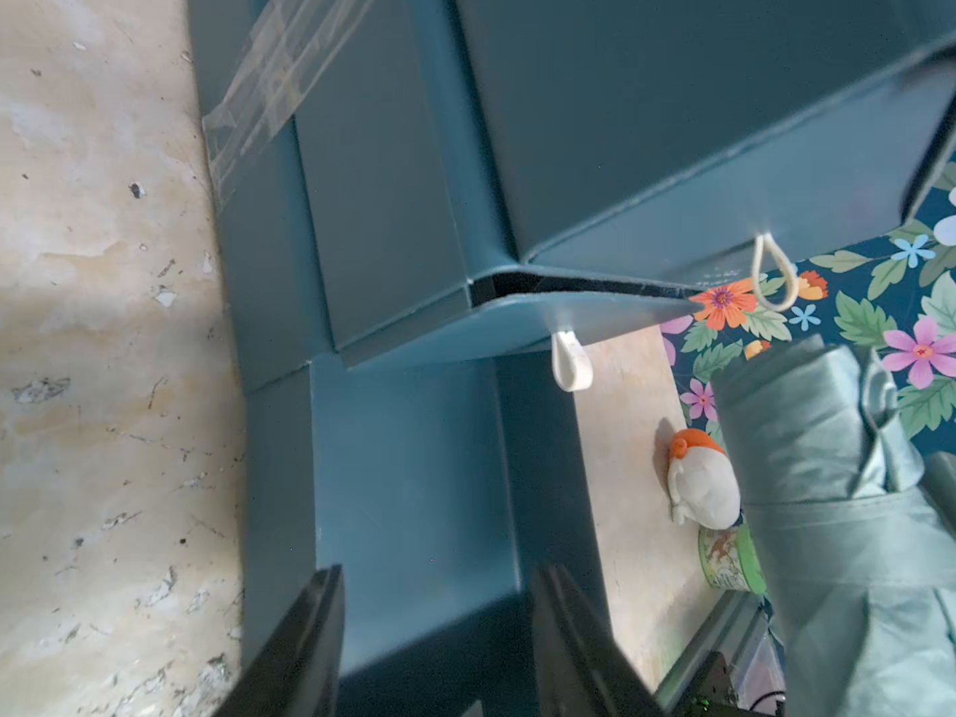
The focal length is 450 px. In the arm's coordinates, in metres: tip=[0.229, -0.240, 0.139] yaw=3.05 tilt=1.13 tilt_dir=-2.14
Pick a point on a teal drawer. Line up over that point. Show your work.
Teal drawer: pixel (417, 474)
Spot straight below the gripper: (220, 581)
Gap right in the image ≈ 0.089 m
Gap up in the image ≈ 0.048 m
Image right, in the arm's axes = (cos(yaw), sin(yaw)) = (cos(3.05), sin(3.05)) = (-0.996, 0.091)
Image up, in the arm's axes = (-sin(yaw), cos(yaw)) = (-0.091, -0.996)
Move = gap right × image right + gap up × image up = 0.089 × (-0.996, 0.091) + 0.048 × (-0.091, -0.996) = (-0.093, -0.040) m
Target = tip + move = (0.229, -0.240) + (-0.093, -0.040) = (0.136, -0.280) m
Distance to move = √((-0.093)² + (-0.040)²) = 0.101 m
Lined up before the move (within 0.02 m)? 0.101 ≥ 0.02, so no
